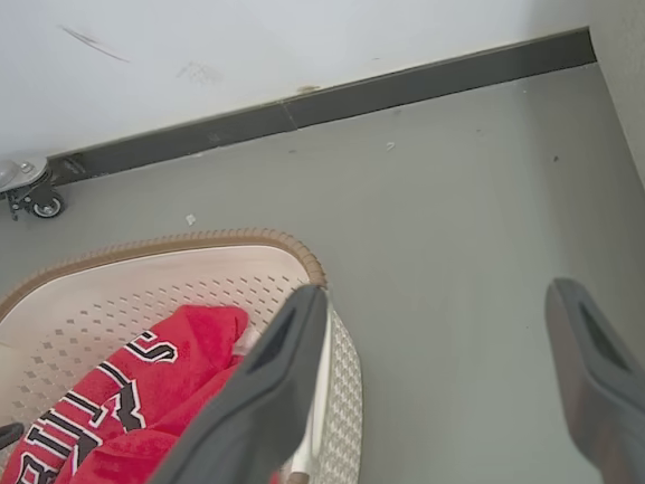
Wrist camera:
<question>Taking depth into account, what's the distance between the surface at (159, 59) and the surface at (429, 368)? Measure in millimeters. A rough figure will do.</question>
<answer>437 millimetres</answer>
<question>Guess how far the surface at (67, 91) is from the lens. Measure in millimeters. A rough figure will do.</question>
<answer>680 millimetres</answer>
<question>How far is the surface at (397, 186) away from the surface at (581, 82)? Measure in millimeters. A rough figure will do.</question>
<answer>229 millimetres</answer>
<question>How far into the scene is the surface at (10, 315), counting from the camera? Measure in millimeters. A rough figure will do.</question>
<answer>462 millimetres</answer>
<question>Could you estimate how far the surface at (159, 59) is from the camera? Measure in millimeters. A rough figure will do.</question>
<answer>635 millimetres</answer>
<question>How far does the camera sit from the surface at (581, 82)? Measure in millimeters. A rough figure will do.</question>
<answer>573 millimetres</answer>
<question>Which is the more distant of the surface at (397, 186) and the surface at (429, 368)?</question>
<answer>the surface at (397, 186)</answer>
